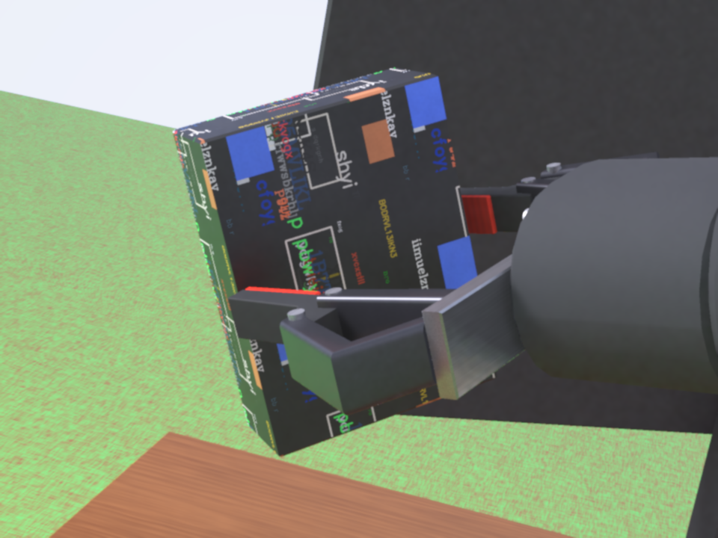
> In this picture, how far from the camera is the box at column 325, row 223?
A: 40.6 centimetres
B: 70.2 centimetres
A
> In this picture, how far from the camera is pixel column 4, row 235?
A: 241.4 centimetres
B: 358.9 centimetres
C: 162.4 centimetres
B
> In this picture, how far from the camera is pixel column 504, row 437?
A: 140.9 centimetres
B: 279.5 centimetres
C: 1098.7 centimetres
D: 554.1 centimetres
B
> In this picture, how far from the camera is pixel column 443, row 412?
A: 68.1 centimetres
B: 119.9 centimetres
A
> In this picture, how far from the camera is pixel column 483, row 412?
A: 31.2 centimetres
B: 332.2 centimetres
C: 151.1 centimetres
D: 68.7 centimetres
D
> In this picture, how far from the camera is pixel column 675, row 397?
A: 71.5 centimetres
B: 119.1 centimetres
A
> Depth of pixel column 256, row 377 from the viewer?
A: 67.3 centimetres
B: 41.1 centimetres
B
